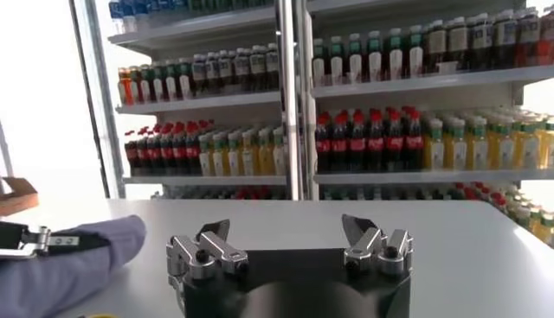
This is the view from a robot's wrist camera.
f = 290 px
Operator: What distance separates the spot at (350, 173) from the camera (m)? Leave out the unit.
Robot: 1.16
Operator: How far back from the lens is the spot at (479, 152) (m)? Leave out the unit.
Robot: 1.03
Operator: Estimate the camera's range to the spot at (397, 107). Answer in m. Leave out the unit.
Robot: 1.38
Operator: The shirt seen at (74, 260) or the spot at (370, 130): which one is farther away from the camera?
Robot: spot at (370, 130)
